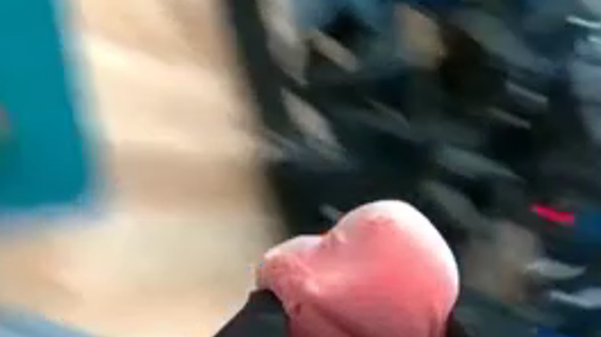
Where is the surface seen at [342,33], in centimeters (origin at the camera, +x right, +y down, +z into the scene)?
(2.8, -8.9, 49.1)

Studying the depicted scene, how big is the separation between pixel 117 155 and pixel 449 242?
0.660 ft

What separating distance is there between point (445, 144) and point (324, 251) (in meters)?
0.34

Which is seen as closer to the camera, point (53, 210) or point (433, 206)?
point (53, 210)

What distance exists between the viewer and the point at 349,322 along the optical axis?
9.6cm

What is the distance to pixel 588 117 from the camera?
0.46 m

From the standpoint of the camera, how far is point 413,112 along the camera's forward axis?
0.45 meters

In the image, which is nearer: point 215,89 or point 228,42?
point 215,89

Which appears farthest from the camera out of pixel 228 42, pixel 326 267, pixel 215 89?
pixel 228 42

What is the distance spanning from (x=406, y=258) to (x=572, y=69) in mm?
412

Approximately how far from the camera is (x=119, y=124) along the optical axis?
451 millimetres

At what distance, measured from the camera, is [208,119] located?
22.49 inches

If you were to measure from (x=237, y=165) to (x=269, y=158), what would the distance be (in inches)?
2.23

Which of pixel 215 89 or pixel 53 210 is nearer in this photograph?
pixel 53 210

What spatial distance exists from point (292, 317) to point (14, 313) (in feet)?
0.86

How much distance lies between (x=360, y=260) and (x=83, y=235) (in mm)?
309

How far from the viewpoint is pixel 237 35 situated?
67.8 centimetres

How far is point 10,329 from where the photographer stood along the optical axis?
315 mm

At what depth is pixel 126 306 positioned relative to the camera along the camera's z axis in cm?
39.8

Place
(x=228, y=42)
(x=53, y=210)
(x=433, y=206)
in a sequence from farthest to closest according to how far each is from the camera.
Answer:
(x=228, y=42)
(x=433, y=206)
(x=53, y=210)

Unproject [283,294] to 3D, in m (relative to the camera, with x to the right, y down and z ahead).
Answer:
(-0.002, 0.017, 0.100)

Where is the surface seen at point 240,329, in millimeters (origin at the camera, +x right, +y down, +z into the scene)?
(-7, 20, 89)

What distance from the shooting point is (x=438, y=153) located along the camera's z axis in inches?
16.93
